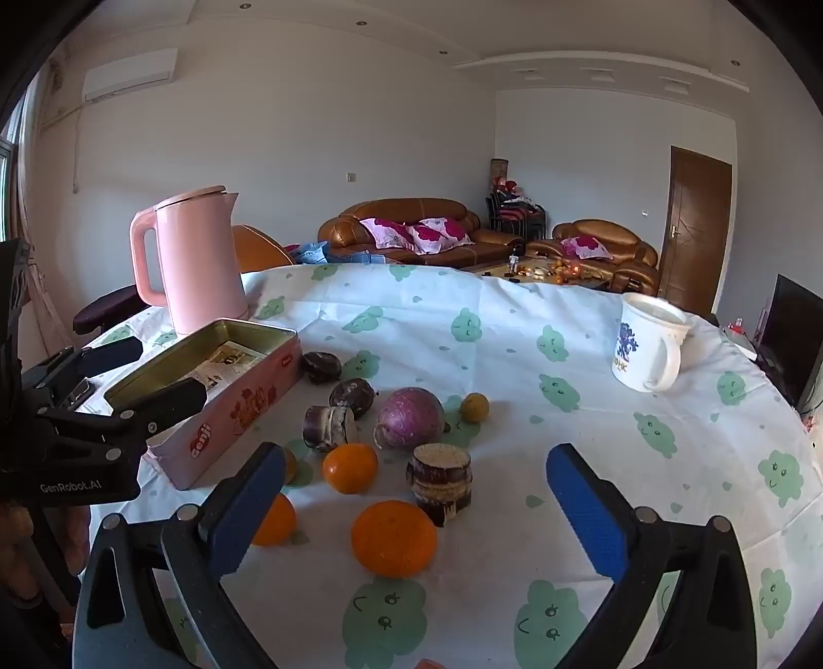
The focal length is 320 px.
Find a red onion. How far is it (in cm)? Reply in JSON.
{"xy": [412, 419], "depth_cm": 21.8}
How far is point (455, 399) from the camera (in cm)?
30.1
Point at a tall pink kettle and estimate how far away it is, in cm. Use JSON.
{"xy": [193, 224], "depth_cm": 33.9}
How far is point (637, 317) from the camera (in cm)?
28.2
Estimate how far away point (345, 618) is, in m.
0.12
